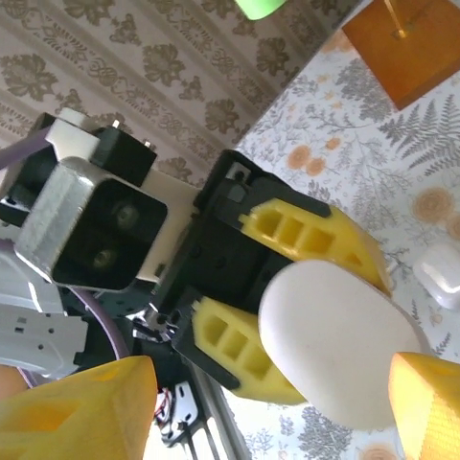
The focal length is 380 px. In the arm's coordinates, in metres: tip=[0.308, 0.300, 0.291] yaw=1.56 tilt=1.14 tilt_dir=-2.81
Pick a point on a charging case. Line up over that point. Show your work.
Charging case: at (448, 278)
Going straight down, the gripper lands at: (329, 389)
Error right in the picture ≈ 0.009 m
Error up in the picture ≈ 0.121 m
Picture right, in the arm's axes = (cos(yaw), sin(yaw)) = (cos(1.56), sin(1.56)) = (0.011, 1.000)
Picture up, in the arm's axes = (-sin(yaw), cos(yaw)) = (-1.000, 0.011)
Move = error right × picture right + error up × picture up = 0.009 × (0.011, 1.000) + 0.121 × (-1.000, 0.011) = (-0.121, 0.010) m
Target = tip + move = (0.308, 0.300) + (-0.121, 0.010) = (0.187, 0.310) m
Distance to move = √((-0.121)² + 0.010²) = 0.121 m
Lined up before the move (within 0.02 m)? 0.121 ≥ 0.02, so no
